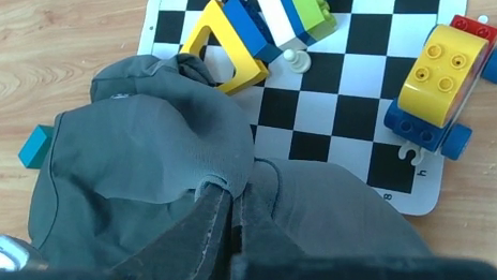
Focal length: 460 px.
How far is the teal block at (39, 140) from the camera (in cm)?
56.8
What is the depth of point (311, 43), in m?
0.42
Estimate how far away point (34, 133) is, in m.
0.55
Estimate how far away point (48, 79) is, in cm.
58.9
